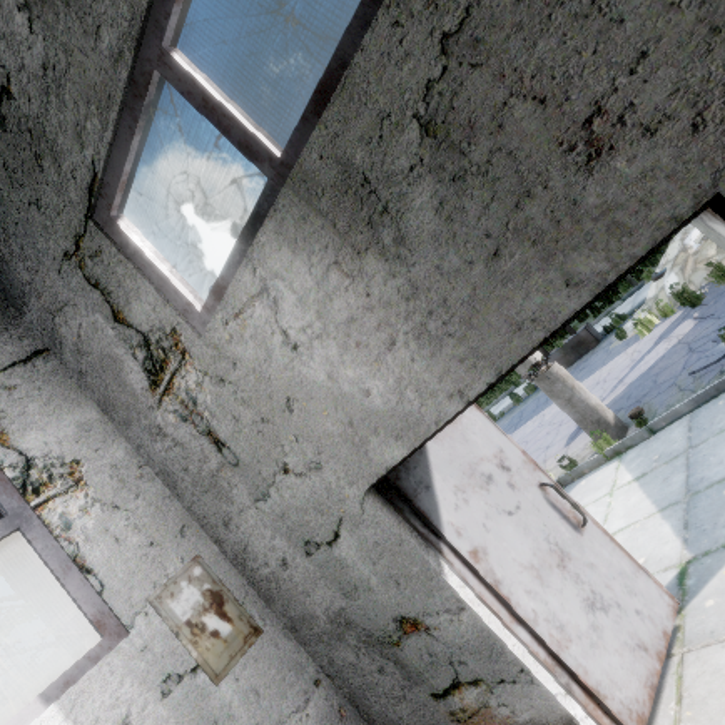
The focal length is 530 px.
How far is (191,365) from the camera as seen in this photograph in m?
3.92

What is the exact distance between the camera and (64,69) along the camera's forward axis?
3.49 meters

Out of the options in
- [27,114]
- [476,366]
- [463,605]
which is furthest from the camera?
[27,114]

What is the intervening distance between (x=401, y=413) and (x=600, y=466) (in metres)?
5.86

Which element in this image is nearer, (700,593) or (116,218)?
(116,218)

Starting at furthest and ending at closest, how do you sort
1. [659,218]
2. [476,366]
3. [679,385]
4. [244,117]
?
[679,385] → [244,117] → [476,366] → [659,218]

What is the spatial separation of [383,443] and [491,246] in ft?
4.42

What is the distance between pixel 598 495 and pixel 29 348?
22.6 feet

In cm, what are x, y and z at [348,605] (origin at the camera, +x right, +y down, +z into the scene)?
(-13, 183, 400)

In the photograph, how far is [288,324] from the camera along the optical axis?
11.0ft

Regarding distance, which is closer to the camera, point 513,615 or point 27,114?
point 513,615

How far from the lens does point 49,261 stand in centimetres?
435

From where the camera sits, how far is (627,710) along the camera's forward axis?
3512 millimetres

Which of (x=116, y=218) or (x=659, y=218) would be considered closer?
(x=659, y=218)

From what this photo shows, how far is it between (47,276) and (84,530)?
2226mm

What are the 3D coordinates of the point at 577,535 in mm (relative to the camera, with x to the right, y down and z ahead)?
(1550, 1281, 4158)

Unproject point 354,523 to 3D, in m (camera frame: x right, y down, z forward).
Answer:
(-0.07, 1.11, 3.67)

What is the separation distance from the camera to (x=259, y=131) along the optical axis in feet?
10.1

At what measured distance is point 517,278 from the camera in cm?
260

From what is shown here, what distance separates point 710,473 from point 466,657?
11.5 ft

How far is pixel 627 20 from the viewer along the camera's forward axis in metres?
2.10

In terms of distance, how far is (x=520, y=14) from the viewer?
2237 millimetres

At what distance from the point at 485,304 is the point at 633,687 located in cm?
277
